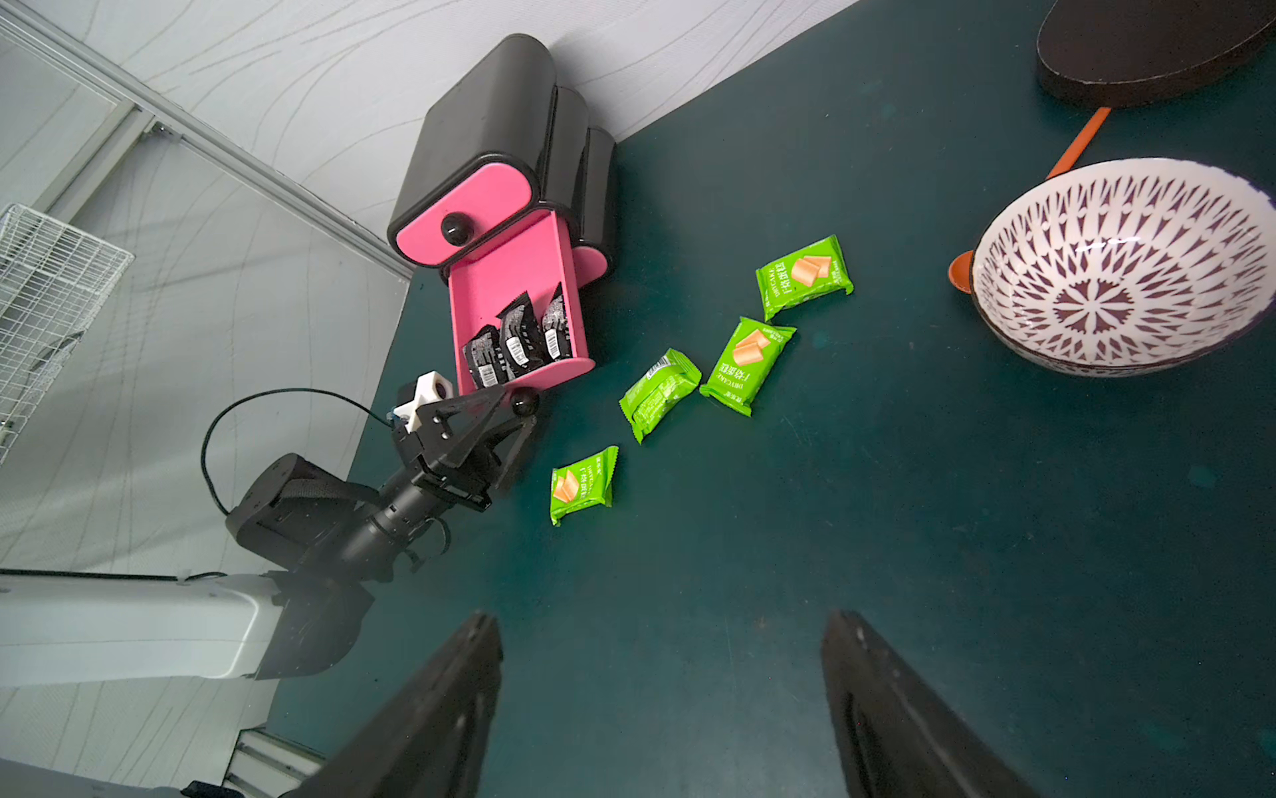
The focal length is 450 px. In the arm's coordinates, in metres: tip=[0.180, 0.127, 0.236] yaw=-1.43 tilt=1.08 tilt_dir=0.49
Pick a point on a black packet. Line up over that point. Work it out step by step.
Black packet: at (525, 353)
Going straight down, the gripper lands at: (861, 657)
Gap right in the picture ~ -0.243 m
Gap up in the picture ~ 0.240 m
Picture right, in the arm's axes = (cos(yaw), sin(yaw)) = (cos(-1.43), sin(-1.43)) = (0.140, -0.990)
Picture up, in the arm's axes = (-sin(yaw), cos(yaw)) = (0.990, 0.140)
Move = gap right * picture right + gap up * picture up = -0.243 * (0.140, -0.990) + 0.240 * (0.990, 0.140) = (0.204, 0.274) m
Goal = tip + move = (0.180, 0.127) + (0.204, 0.274) = (0.384, 0.401) m
Length of the move = sqrt(0.204**2 + 0.274**2) = 0.342 m
Lined up to begin with (within 0.02 m)? 0.342 >= 0.02, so no
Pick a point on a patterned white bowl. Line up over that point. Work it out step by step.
Patterned white bowl: at (1123, 270)
Going straight down, the gripper lands at: (861, 657)
Gap right in the picture ~ 0.182 m
Gap up in the picture ~ 0.182 m
Picture right, in the arm's axes = (cos(yaw), sin(yaw)) = (cos(-1.43), sin(-1.43)) = (0.140, -0.990)
Picture up, in the arm's axes = (-sin(yaw), cos(yaw)) = (0.990, 0.140)
Move = gap right * picture right + gap up * picture up = 0.182 * (0.140, -0.990) + 0.182 * (0.990, 0.140) = (0.206, -0.155) m
Goal = tip + move = (0.180, 0.127) + (0.206, -0.155) = (0.386, -0.028) m
Length of the move = sqrt(0.206**2 + (-0.155)**2) = 0.258 m
Lined up to begin with (within 0.02 m)? 0.258 >= 0.02, so no
